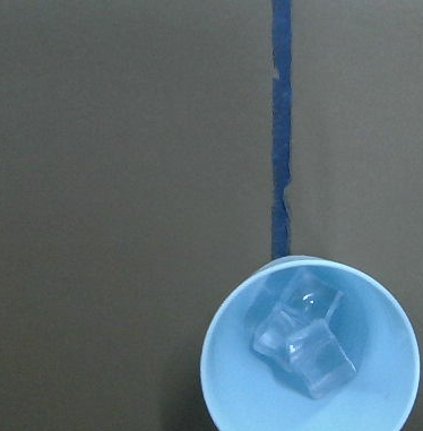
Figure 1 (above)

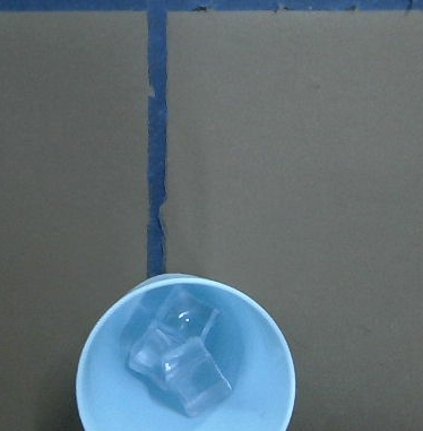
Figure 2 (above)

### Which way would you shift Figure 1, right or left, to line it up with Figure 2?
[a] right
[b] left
b

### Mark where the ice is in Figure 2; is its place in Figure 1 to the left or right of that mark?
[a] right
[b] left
a

